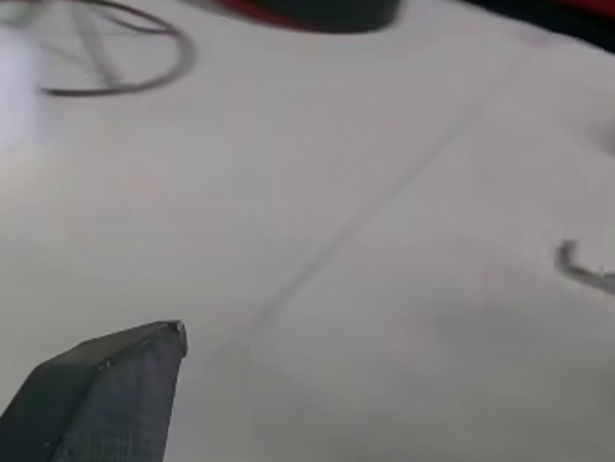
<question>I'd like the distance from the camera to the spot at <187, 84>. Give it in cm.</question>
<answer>46.7 cm</answer>
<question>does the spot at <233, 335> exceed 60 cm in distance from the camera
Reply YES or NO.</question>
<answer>NO</answer>
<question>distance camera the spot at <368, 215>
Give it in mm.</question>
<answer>380 mm</answer>
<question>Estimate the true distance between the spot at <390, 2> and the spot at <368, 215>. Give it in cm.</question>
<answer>30.4 cm</answer>
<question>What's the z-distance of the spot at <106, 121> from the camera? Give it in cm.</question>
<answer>41.4 cm</answer>
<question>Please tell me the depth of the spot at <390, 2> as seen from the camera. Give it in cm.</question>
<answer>62.0 cm</answer>
